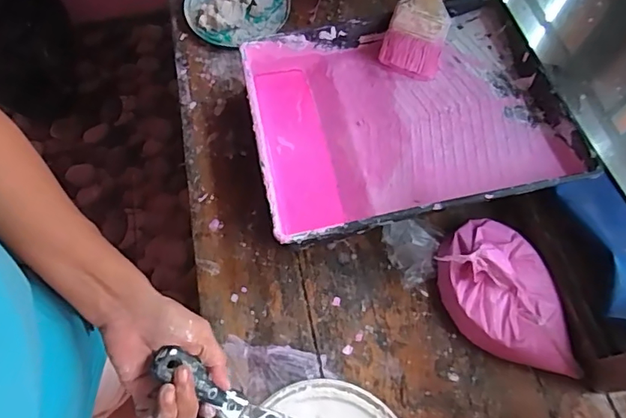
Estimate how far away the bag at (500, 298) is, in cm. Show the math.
Opposite edges: (489, 219), (568, 377)
Real size ≈ 18.7 cm
Size in the image = √((568 - 489)² + (377 - 219)²) = 177 px
Focal length ≈ 490 px
Depth = focal length · real size / size in the image = 490 · 18.7 / 177 = 51.8 cm
